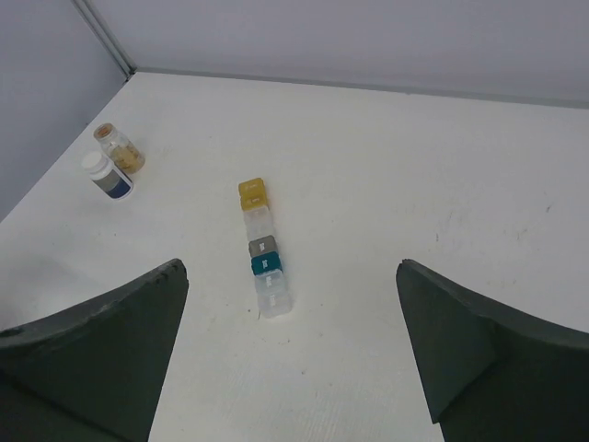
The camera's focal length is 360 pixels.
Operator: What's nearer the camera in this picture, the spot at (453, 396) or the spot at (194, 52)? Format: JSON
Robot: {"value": "spot at (453, 396)"}
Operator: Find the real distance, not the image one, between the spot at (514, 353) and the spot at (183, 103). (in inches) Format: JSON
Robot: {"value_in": 32.7}
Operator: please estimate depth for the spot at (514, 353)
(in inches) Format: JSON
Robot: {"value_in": 2.9}
